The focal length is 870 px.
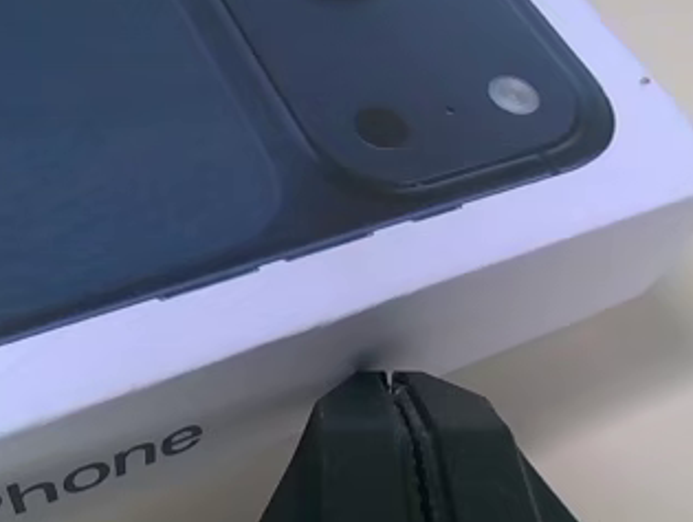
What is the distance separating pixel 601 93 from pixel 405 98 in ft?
0.090

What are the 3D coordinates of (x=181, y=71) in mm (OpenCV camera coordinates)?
(-19, -22, 103)

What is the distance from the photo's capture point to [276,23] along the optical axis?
0.111m

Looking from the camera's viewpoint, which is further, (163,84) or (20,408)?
(163,84)

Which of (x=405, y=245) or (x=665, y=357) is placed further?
(x=665, y=357)

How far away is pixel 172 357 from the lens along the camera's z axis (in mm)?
82

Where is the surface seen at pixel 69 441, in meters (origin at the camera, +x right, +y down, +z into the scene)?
(-0.027, 0.017, 0.081)

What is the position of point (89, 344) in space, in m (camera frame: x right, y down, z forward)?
(-0.024, 0.008, 0.081)

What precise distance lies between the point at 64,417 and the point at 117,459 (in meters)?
0.012

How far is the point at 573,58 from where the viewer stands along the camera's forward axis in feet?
0.389

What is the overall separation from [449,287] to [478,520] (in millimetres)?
33

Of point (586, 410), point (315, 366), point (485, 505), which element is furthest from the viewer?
point (586, 410)

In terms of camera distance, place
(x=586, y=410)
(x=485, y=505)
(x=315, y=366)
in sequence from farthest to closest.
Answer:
1. (x=586, y=410)
2. (x=315, y=366)
3. (x=485, y=505)

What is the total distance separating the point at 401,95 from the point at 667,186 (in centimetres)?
3.5

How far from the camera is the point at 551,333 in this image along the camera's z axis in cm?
13.0

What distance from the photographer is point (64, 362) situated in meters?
0.079

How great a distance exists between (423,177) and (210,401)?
1.40 inches

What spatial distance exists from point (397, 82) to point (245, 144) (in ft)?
0.073

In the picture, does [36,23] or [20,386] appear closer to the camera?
[20,386]

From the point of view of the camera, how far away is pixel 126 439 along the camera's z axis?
0.280 ft

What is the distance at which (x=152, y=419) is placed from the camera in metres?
0.085

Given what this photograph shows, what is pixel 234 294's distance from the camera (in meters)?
0.087

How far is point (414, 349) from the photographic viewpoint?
10.2cm
